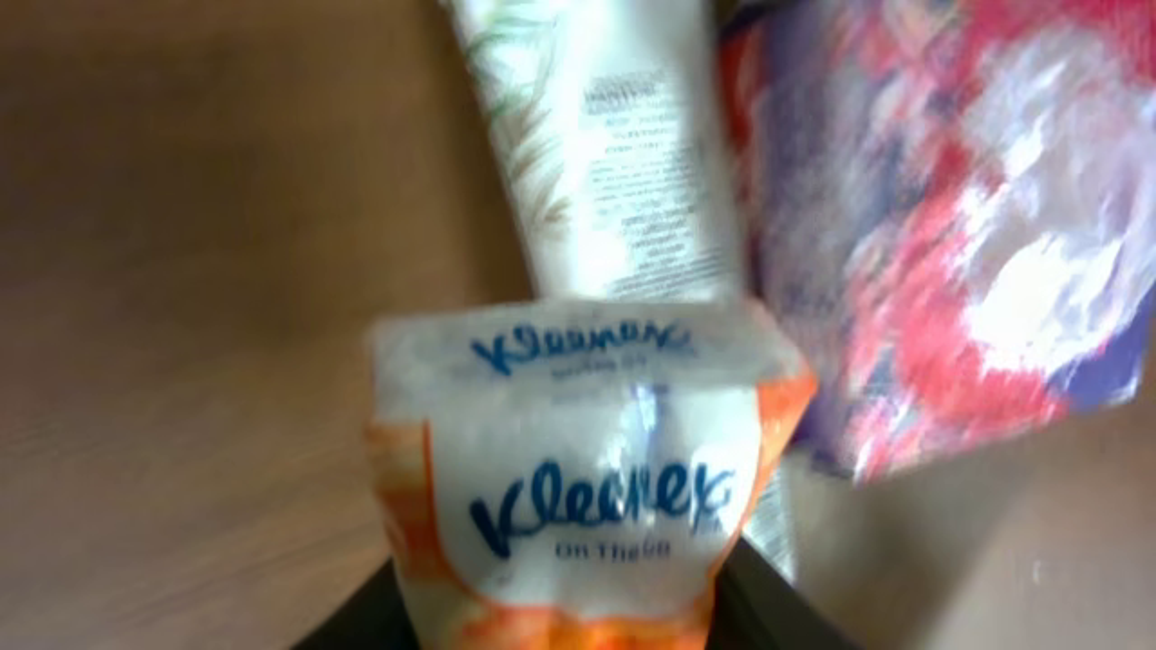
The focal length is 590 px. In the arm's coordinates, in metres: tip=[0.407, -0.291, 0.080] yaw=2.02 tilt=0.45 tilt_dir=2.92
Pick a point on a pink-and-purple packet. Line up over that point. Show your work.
Pink-and-purple packet: at (945, 118)
Where the gripper would land: (575, 534)
Error right in the picture ~ 0.095 m
Error up in the picture ~ 0.080 m
Picture right, in the arm's axes = (cos(yaw), sin(yaw)) = (cos(2.02), sin(2.02)) = (-0.434, 0.901)
Picture up, in the arm's axes = (-sin(yaw), cos(yaw)) = (-0.901, -0.434)
Move = error right * picture right + error up * picture up = 0.095 * (-0.434, 0.901) + 0.080 * (-0.901, -0.434) = (-0.113, 0.051) m
Goal = tip + move = (0.407, -0.291) + (-0.113, 0.051) = (0.294, -0.240) m
Distance to move = sqrt((-0.113)**2 + 0.051**2) = 0.124 m
Already lined up (within 0.02 m)? 0.124 >= 0.02, so no
